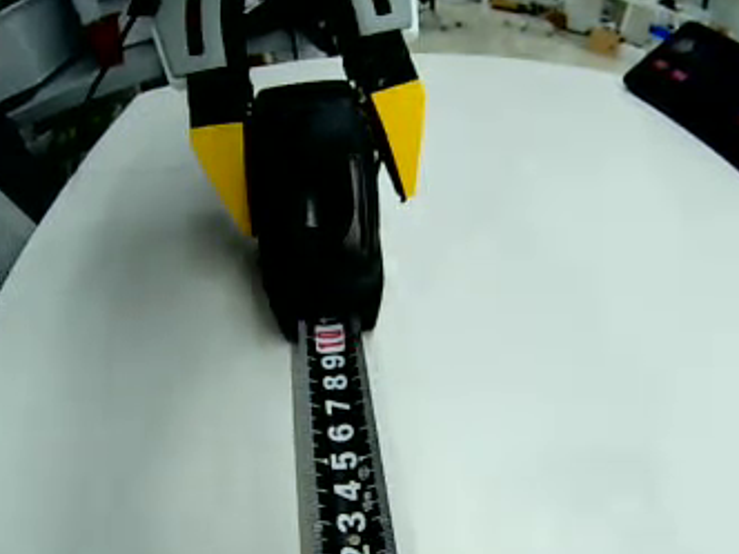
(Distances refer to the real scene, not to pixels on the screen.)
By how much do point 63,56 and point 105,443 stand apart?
1396 millimetres

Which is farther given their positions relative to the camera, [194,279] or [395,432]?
[194,279]

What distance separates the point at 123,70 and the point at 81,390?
102.6cm

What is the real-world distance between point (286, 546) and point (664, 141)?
423 mm

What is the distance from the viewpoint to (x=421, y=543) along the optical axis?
0.404 feet

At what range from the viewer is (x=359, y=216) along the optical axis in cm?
17.0

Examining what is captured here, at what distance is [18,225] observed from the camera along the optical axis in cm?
28.7

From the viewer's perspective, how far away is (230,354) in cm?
18.3

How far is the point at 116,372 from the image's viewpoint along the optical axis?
178 millimetres

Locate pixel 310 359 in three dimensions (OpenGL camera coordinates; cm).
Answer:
(-2.1, -2.9, -16.6)

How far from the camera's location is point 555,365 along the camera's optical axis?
17.0cm

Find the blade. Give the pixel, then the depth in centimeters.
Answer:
[341,468], 13.3 centimeters

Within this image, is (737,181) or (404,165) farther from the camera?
(737,181)

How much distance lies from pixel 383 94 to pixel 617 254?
144 millimetres

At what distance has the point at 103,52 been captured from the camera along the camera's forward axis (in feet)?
3.07

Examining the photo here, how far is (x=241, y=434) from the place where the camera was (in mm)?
155

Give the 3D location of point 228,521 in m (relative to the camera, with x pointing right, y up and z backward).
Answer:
(-0.046, -0.076, -0.130)

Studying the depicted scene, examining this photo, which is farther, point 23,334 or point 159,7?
point 23,334
